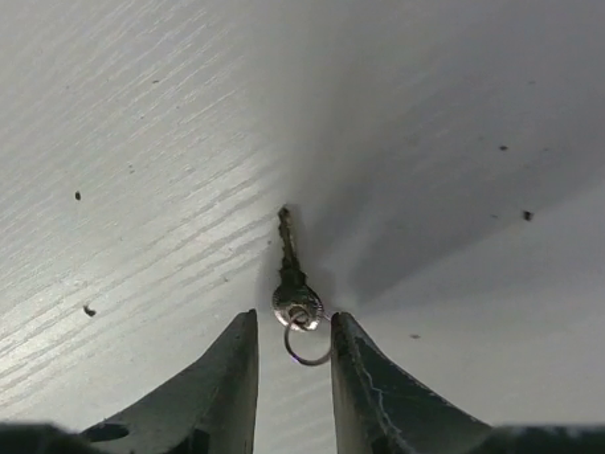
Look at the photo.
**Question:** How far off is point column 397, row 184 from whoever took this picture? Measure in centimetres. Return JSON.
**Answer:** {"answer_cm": 14.0}

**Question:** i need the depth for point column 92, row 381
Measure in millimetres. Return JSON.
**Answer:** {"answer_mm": 176}

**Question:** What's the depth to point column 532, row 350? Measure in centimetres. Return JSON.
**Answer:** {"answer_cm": 15.4}

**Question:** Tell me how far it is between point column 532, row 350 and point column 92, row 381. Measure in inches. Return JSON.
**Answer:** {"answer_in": 5.2}

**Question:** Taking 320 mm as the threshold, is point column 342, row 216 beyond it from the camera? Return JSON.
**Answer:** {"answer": false}

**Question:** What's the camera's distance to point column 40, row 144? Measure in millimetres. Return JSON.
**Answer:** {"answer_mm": 147}

